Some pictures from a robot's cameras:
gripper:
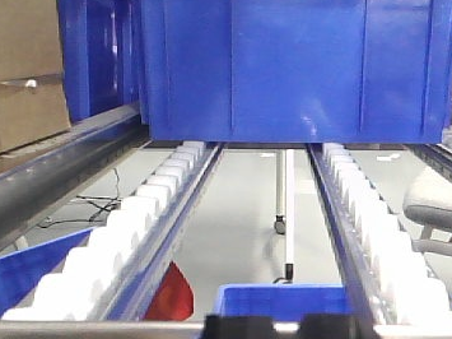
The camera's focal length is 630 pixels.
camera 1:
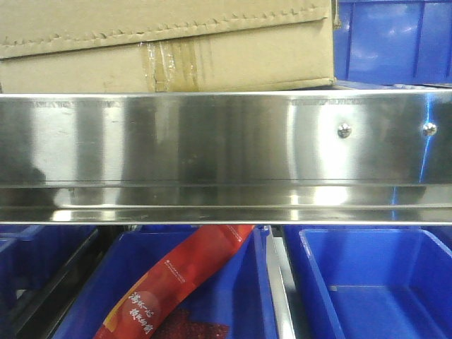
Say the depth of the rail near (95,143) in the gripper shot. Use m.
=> About 0.619m.
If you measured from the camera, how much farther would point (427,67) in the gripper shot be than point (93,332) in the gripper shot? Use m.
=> Looks like 0.464m.
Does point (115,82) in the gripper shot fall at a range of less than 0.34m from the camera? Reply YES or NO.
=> NO.
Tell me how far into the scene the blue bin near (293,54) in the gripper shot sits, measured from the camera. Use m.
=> 0.651m.
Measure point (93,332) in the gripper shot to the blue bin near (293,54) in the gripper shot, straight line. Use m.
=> Around 0.501m, point to point.
